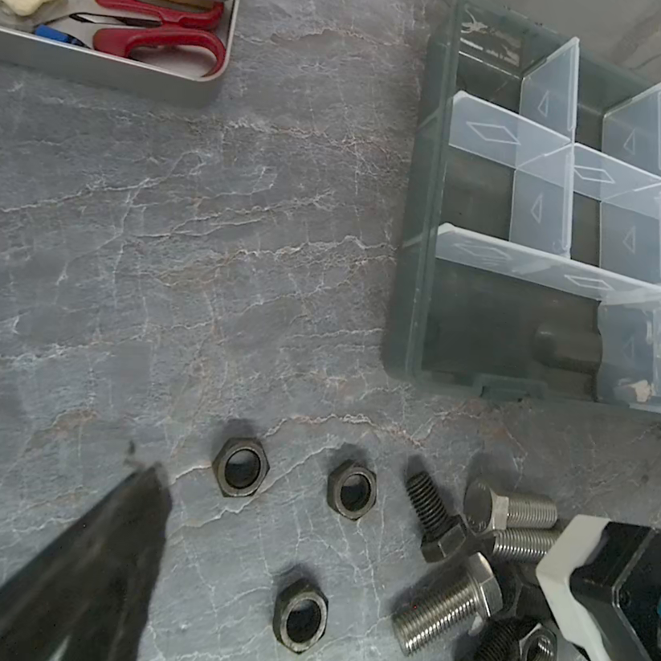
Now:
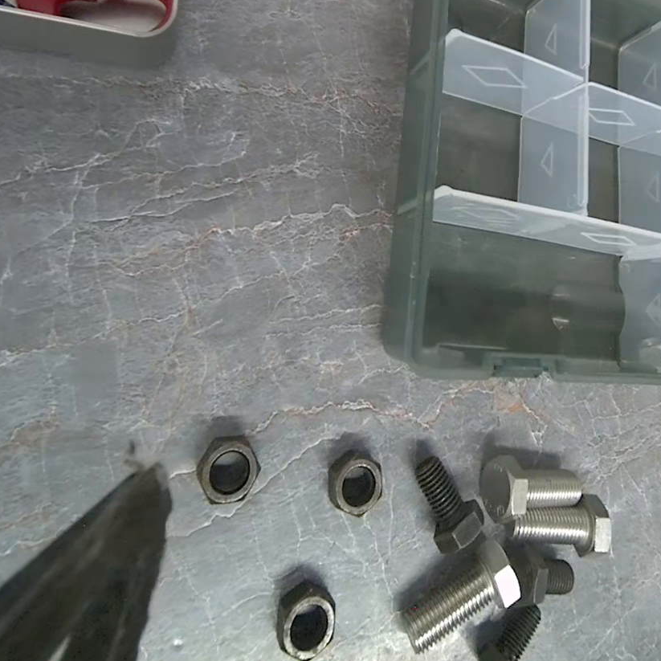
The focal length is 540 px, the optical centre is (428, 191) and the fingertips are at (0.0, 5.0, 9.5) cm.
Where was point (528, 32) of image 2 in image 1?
[524, 96]
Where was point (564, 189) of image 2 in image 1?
[550, 235]
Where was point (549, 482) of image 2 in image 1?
[528, 504]
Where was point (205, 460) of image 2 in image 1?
[221, 457]
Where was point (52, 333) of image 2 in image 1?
[96, 332]
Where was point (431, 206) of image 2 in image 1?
[434, 242]
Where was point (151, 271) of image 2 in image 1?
[185, 283]
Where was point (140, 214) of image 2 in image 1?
[179, 233]
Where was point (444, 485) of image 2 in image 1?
[432, 498]
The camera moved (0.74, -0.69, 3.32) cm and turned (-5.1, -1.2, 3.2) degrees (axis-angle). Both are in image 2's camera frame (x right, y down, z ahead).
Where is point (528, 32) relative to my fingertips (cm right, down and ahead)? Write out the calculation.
In image 1: (524, 96)
Lens distortion: small
Corrected for the turn = (524, 96) rotated by (5.1, 1.2, -3.2) degrees = (531, 39)
Shift in y = 39 - 32 = 7 px, too small to triangulate
Estimated depth ~ 30.9 cm
Right of the camera ~ 5.7 cm
Down from the camera ~ -8.5 cm
Offset = (right, down, depth) - fingertips = (5.7, -8.5, 30.9) - (0.0, 5.0, 9.5) = (5.7, -13.5, 21.4) cm
Between the fingers? no
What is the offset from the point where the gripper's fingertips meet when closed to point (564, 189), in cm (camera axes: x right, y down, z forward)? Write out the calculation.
In image 1: (550, 235)
Lens distortion: small, but non-square pixels can throw off triangulation
Estimated depth ~ 25.7 cm
Right of the camera = (x - centre x) * depth / focal length = (564 - 428) * 25.7 / 540 = 6.5 cm
Down from the camera = (y - centre y) * depth / focal length = (189 - 191) * 25.7 / 540 = -0.1 cm
Offset = (right, down, depth) - fingertips = (6.5, -0.1, 25.7) - (0.0, 5.0, 9.5) = (6.5, -5.1, 16.2) cm
Between the fingers? no
